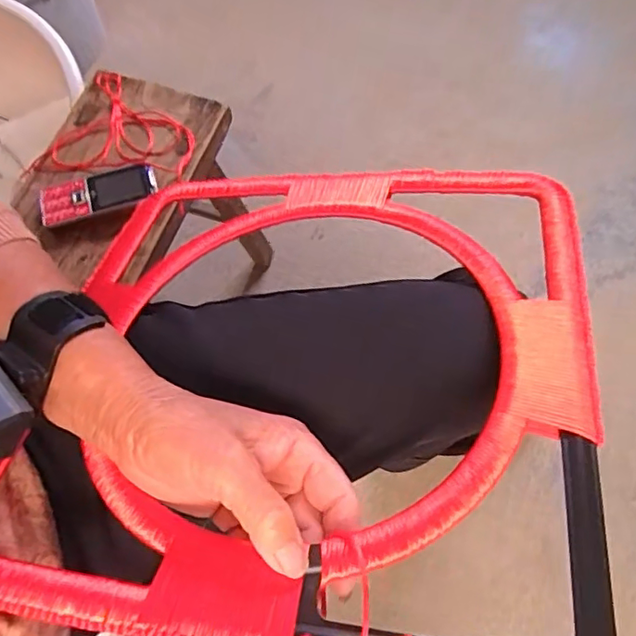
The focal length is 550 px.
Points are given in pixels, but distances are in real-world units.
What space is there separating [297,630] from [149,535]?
3.53 inches

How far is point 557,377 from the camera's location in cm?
29.1

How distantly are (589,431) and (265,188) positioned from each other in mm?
306

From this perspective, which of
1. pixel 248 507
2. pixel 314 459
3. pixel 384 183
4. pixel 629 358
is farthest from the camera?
pixel 629 358

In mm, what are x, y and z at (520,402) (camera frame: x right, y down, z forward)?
(107, 45, 285)

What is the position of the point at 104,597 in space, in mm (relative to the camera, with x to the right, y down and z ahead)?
(-101, 132, 253)

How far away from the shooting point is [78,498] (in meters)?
0.32

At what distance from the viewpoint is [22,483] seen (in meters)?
0.31

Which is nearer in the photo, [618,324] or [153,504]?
[153,504]

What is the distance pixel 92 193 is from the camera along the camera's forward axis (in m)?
0.61

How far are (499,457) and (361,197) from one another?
22.3 cm

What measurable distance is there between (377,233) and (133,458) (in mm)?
788

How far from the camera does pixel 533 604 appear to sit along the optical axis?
27.07 inches

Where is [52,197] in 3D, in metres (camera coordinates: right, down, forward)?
(-0.291, -0.131, 0.610)

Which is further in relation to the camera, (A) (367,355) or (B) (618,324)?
(B) (618,324)

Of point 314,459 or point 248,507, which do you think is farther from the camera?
point 314,459

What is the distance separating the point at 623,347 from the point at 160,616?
33.42 inches

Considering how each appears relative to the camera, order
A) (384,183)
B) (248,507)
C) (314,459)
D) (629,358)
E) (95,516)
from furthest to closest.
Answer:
(629,358), (384,183), (95,516), (314,459), (248,507)

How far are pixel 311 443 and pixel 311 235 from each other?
0.76 m

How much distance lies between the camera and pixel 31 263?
0.32m

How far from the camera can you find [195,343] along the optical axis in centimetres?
34.4

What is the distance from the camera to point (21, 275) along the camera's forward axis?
12.23 inches

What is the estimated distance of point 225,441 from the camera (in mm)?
249
